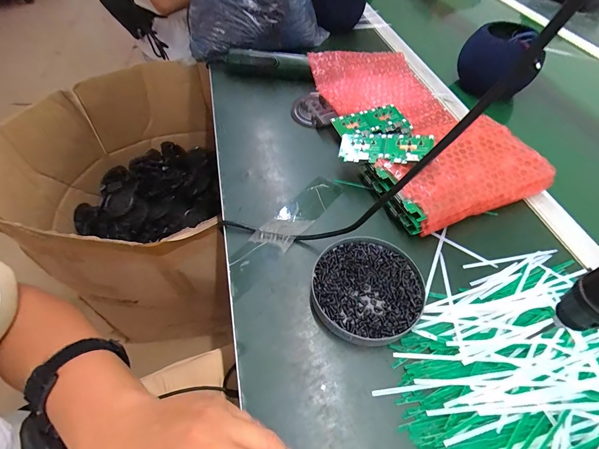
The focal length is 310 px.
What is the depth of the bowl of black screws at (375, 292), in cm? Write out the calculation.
Edge pixels: (311, 291), (425, 291)
Real span ≈ 11.9 cm
Span in pixels = 425 − 311 = 114 px
Depth = focal length × real span ÷ span in pixels = 310 × 11.9 ÷ 114 = 32.4 cm
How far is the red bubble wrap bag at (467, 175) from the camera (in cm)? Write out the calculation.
Edge pixels: (421, 236), (524, 143)
Real span ≈ 18.5 cm
Span in pixels = √((524 − 421)² + (236 − 143)²) = 139 px
Depth = focal length × real span ÷ span in pixels = 310 × 18.5 ÷ 139 = 41.3 cm
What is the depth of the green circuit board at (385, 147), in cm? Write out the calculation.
Edge pixels: (339, 146), (431, 148)
Real span ≈ 12.0 cm
Span in pixels = √((431 − 339)² + (148 − 146)²) = 92 px
Depth = focal length × real span ÷ span in pixels = 310 × 12.0 ÷ 92 = 40.4 cm
